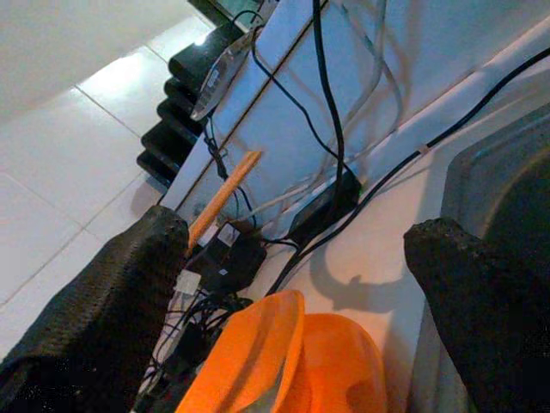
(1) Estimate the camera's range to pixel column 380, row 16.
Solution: 310 mm
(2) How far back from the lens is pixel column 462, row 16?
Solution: 305 mm
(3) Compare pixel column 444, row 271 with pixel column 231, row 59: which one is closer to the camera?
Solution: Pixel column 444, row 271
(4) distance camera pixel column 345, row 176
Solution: 474 mm
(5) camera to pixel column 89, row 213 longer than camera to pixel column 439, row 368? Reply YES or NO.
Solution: YES
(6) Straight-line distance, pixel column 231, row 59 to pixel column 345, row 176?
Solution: 211 mm
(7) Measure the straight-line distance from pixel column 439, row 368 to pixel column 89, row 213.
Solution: 766 mm
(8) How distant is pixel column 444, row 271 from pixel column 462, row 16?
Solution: 314 mm
